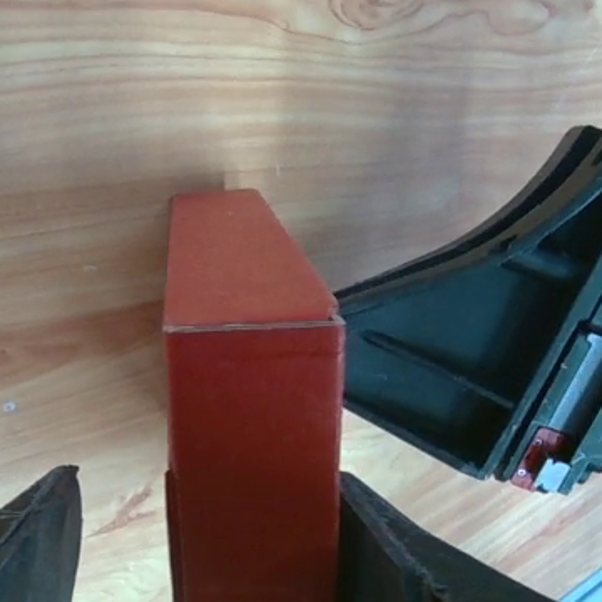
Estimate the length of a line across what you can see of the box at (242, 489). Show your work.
Actual size ≈ 2.6 cm
Opposite edges: (166, 489), (338, 489)
Size in the image = 338 - 166 = 172 px
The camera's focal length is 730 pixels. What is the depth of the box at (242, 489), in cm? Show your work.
Depth = focal length · actual size / size in the image = 730 · 2.6 / 172 = 11.0 cm
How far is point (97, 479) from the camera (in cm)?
22.9
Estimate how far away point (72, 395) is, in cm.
21.4
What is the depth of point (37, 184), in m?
0.19
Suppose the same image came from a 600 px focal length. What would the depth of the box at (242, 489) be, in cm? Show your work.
Depth = focal length · actual size / size in the image = 600 · 2.6 / 172 = 9.1 cm
